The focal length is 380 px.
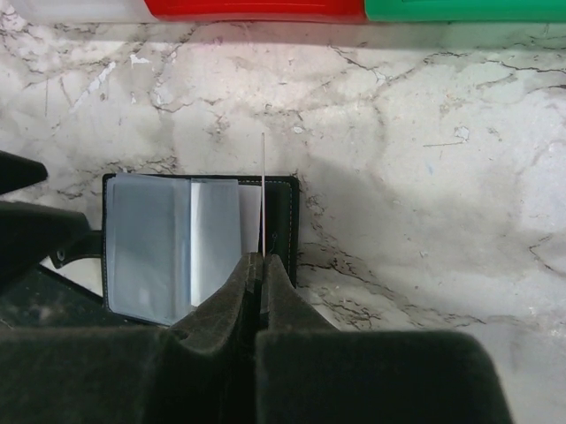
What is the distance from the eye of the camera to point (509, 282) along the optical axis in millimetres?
173

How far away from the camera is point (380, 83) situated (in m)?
0.192

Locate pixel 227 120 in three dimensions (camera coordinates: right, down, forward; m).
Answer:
(-0.034, -0.055, 0.231)

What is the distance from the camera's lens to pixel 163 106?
25.1 cm

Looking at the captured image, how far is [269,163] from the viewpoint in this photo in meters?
0.221

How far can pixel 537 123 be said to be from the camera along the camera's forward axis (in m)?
0.165

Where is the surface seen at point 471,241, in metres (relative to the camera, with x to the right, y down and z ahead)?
(0.088, 0.014, 0.179)

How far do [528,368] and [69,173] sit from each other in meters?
0.320

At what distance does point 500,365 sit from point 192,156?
202 millimetres

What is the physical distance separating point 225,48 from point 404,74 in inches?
4.20

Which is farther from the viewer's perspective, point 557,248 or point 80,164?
point 80,164

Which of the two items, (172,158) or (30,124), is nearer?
(172,158)

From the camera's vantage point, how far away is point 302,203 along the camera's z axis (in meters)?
0.213

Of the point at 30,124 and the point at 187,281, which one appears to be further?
the point at 30,124

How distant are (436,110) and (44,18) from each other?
26.0cm

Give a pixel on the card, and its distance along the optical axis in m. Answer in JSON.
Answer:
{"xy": [263, 194], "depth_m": 0.210}

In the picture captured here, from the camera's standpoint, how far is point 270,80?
21.7 cm

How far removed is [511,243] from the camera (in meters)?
0.172
